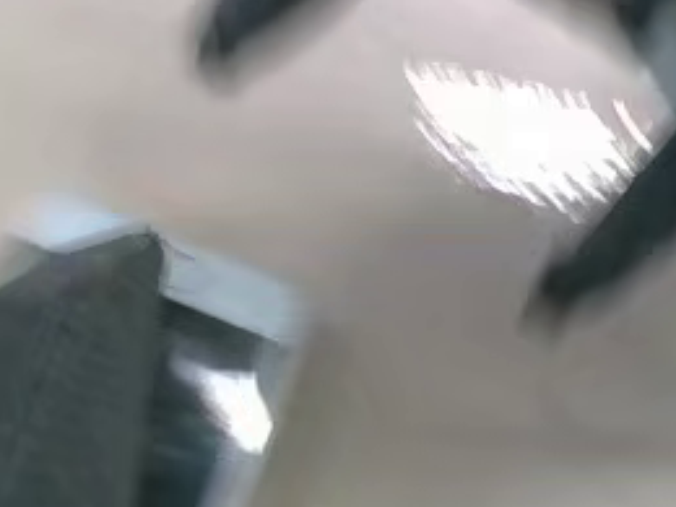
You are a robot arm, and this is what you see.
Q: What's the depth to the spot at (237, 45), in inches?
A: 7.5
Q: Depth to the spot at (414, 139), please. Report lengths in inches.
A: 10.2
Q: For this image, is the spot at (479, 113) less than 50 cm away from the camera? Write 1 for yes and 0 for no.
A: 1
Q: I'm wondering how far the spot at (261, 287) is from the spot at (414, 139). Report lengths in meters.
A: 0.073
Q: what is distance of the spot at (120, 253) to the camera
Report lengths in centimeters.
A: 9.3
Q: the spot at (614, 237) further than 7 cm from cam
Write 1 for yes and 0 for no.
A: 1
